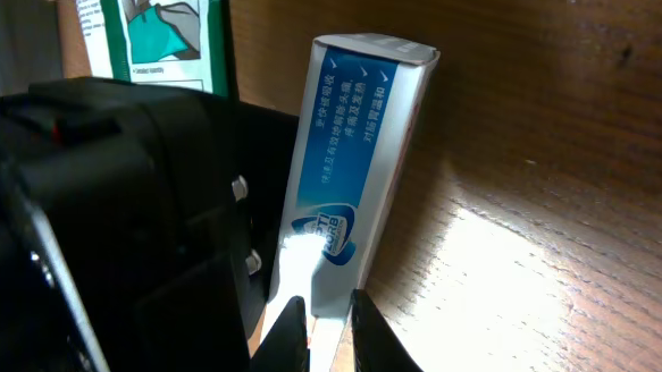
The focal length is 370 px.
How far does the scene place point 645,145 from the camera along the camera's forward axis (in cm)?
8.9

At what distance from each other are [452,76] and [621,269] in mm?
69

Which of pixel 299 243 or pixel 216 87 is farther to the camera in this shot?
pixel 216 87

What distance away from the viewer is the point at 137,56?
0.586 ft

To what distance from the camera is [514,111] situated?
0.104m

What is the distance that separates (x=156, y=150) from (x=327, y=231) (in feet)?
0.159

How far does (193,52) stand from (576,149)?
148 mm

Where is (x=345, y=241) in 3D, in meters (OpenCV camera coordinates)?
(0.004, 0.014, 0.091)

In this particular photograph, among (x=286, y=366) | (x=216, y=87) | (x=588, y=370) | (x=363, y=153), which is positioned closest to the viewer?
(x=286, y=366)

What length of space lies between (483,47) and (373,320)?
0.080 metres

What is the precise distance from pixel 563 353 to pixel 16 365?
0.442ft

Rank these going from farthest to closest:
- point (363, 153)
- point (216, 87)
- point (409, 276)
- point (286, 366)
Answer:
point (216, 87) > point (409, 276) > point (363, 153) > point (286, 366)

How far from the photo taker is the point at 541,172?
0.104 metres

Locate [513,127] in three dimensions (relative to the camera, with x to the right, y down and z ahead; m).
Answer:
(0.051, -0.016, 0.105)

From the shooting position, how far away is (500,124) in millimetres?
107

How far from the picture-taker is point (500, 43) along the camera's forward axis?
10.2 cm

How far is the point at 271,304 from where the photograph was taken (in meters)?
0.104

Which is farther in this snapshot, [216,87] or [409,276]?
[216,87]

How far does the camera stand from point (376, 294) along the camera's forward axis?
0.491 feet

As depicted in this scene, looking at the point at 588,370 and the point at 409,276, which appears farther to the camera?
the point at 409,276

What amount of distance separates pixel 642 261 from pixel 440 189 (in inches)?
2.13

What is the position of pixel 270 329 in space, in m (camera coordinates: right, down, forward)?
(-0.012, 0.028, 0.072)

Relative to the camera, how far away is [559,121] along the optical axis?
99 millimetres
